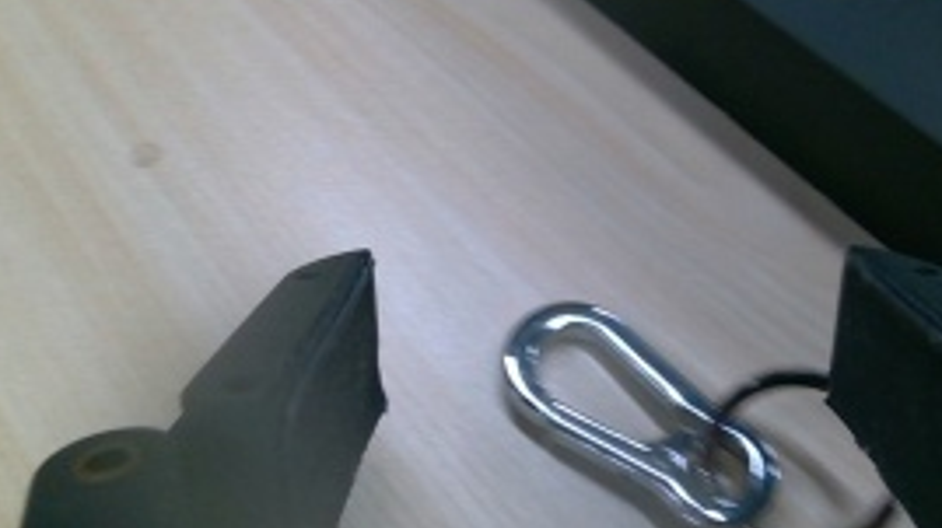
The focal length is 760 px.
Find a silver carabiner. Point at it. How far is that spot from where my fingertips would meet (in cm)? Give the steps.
Where the fingertips would meet: pixel (601, 299), depth ≈ 11.2 cm
Silver carabiner: pixel (663, 463), depth ≈ 12.4 cm
Forward = object depth − fingertip depth = 12.4 − 11.2 = 1.2 cm
Right of the fingertips ≈ 1.1 cm
Down from the fingertips ≈ 2.8 cm
Total distance = √(forward² + right² + down²) = √(1.2² + 1.1² + 2.8²) = 3.2 cm
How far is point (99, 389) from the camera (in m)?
0.128
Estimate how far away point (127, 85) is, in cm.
16.2
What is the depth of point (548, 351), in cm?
13.5
